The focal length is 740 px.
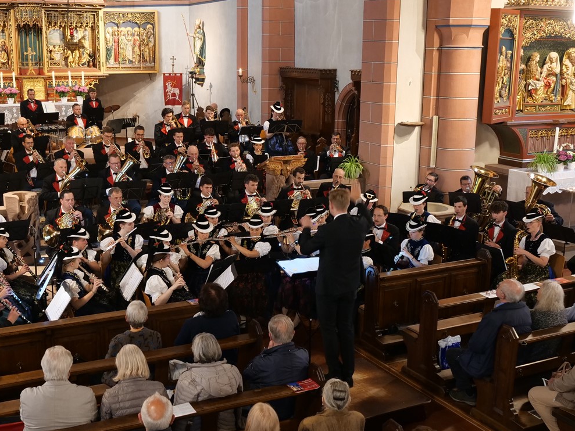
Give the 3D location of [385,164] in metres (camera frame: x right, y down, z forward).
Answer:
(1.64, -0.86, 12.68)

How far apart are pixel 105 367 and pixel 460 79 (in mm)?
8668

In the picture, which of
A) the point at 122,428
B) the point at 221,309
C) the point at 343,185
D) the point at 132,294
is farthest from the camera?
the point at 343,185

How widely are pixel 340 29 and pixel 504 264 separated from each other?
8288mm

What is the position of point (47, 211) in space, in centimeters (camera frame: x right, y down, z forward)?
(-341, -5, 1026)

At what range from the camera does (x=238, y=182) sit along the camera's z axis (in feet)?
37.0

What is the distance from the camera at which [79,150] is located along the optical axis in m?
13.7

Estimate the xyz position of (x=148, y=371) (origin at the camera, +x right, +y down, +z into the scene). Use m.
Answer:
(-0.93, 1.05, 4.87)

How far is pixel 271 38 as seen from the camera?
17.6 meters

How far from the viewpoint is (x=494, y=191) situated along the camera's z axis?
36.2 feet

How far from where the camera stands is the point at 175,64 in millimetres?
23555

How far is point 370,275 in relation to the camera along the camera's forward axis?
7.80m

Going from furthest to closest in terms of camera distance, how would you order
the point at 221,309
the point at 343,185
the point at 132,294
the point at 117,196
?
1. the point at 343,185
2. the point at 117,196
3. the point at 132,294
4. the point at 221,309

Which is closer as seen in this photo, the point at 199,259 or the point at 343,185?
the point at 199,259

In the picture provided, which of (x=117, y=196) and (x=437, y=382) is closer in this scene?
(x=437, y=382)

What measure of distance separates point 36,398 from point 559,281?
5.18 meters

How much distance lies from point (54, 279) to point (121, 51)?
16.9 metres

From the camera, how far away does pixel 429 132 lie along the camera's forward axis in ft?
41.7

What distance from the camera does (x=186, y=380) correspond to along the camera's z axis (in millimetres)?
5107

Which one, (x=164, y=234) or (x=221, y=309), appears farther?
(x=164, y=234)

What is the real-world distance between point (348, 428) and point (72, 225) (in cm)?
568

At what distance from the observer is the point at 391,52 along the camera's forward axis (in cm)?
1236

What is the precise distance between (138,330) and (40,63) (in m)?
17.4
